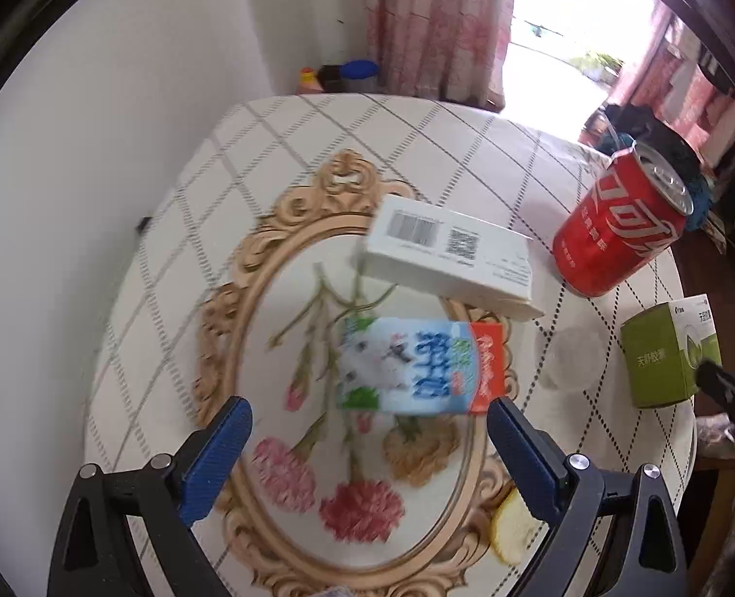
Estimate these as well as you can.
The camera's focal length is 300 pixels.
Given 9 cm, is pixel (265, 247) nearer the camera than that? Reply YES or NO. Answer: NO
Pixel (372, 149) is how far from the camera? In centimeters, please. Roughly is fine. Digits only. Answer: 24
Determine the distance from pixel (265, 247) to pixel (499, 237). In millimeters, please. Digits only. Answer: 157
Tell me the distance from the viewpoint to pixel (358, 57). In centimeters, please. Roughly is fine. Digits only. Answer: 84
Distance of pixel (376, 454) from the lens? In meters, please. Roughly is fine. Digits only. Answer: 0.15
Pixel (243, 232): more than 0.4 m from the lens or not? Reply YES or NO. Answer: NO
